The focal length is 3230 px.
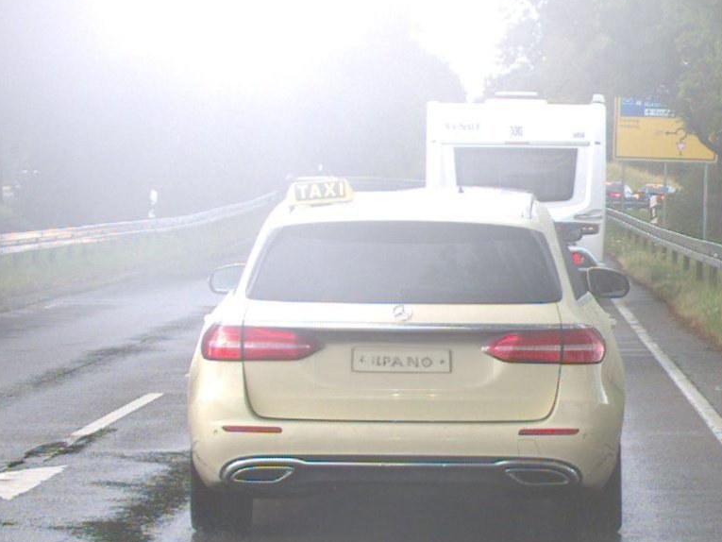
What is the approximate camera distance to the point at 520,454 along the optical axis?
12716 mm

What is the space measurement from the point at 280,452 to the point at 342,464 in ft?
0.81

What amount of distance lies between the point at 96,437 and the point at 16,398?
11.8 ft

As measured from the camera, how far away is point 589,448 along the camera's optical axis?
501 inches

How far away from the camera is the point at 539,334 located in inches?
504

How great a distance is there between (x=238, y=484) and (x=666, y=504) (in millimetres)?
3124

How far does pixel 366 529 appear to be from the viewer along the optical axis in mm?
12782

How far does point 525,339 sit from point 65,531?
2.39 m

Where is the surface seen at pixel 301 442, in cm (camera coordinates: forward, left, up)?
(1277, 23, -67)

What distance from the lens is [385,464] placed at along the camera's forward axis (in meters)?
12.7

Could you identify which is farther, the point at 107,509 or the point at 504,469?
the point at 107,509

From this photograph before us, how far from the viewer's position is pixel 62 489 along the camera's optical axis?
16029mm

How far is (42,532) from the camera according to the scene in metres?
14.3

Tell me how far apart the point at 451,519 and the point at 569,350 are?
81 cm

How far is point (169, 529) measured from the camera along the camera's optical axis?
12.8 metres

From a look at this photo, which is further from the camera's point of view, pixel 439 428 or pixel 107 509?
pixel 107 509

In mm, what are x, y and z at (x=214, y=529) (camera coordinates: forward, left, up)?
(12899, 577, -1015)

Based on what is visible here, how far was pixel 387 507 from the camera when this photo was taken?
13.0 meters

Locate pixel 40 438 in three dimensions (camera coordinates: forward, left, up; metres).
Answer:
(19.33, 1.90, -0.99)

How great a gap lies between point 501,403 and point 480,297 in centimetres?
42
